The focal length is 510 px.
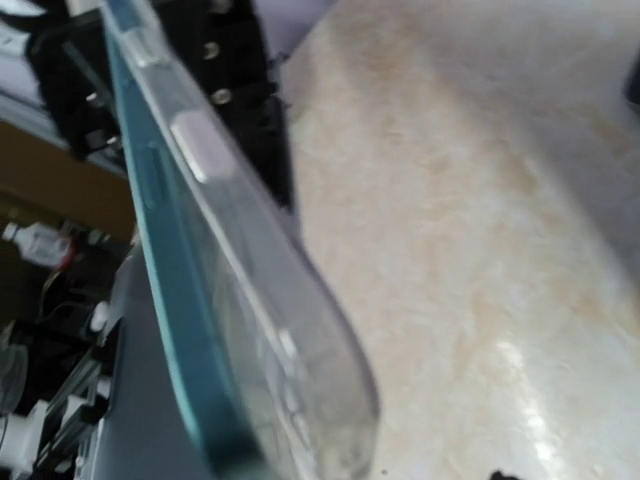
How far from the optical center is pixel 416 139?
0.366 metres

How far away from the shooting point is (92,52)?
0.176 m

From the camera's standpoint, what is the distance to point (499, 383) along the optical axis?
23.4 cm

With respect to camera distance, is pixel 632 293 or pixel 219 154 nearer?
pixel 219 154

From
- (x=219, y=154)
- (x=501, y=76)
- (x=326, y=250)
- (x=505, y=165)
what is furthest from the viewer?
(x=326, y=250)

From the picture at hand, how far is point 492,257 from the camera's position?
270mm

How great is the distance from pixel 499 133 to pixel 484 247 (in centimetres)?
7.6

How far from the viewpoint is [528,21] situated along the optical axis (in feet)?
1.035

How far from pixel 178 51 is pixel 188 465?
0.385 m

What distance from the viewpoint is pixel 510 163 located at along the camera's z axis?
284 mm

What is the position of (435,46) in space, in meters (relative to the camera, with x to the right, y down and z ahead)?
(0.098, -0.158, 0.394)

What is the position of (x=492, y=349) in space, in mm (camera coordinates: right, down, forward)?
(89, 55, 246)

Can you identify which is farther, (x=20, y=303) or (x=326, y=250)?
(x=20, y=303)

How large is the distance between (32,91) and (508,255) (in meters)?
0.705

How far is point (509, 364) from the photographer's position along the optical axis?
23.4 cm

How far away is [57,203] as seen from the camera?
1527 mm

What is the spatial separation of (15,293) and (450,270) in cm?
395.4

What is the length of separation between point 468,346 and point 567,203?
0.294 feet

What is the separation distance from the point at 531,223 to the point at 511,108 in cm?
8.5

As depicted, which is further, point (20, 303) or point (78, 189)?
point (20, 303)

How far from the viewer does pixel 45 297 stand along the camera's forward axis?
2972 millimetres

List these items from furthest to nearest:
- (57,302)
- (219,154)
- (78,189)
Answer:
1. (57,302)
2. (78,189)
3. (219,154)

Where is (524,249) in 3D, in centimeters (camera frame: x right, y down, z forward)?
(10.9, 0.5, 25.4)
